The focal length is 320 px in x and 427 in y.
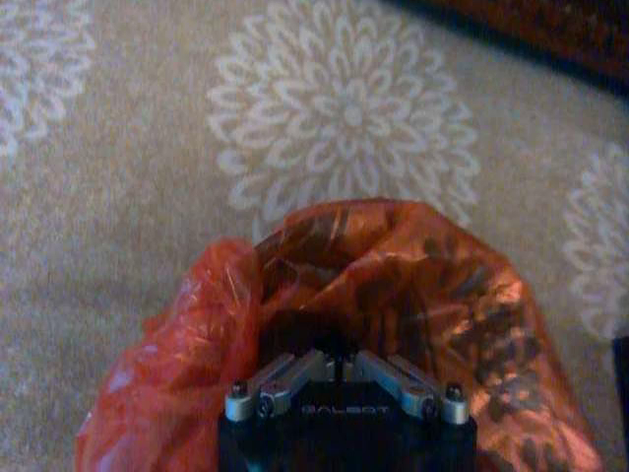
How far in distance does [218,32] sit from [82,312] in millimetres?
371

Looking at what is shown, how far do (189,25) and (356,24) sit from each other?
29.1 cm

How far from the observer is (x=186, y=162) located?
45.0 centimetres

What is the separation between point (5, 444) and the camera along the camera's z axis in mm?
324

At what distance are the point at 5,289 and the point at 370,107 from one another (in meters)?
0.52

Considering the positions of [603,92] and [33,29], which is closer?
[33,29]

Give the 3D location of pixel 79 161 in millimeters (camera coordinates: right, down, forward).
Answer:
(-309, -74, 424)

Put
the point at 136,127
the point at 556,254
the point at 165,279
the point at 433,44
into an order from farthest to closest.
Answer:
the point at 433,44 → the point at 556,254 → the point at 136,127 → the point at 165,279

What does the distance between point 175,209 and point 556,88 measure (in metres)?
0.72

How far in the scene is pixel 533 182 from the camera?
0.55m

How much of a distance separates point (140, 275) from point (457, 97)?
55.5 centimetres

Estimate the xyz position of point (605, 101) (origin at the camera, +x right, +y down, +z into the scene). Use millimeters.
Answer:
(596, -205, 642)

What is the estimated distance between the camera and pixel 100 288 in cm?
38.2

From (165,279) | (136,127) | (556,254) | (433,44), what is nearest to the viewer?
(165,279)

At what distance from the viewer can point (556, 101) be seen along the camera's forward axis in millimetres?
618

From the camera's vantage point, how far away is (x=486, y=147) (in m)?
0.55

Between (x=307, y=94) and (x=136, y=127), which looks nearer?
(x=136, y=127)

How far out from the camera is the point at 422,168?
20.34 inches

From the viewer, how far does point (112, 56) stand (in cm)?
48.1

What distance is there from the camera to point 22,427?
33.0 centimetres

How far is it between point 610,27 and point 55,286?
0.82 metres

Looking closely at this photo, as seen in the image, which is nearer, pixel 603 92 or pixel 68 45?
pixel 68 45

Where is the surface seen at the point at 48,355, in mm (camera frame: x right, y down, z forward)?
(-291, 98, 353)
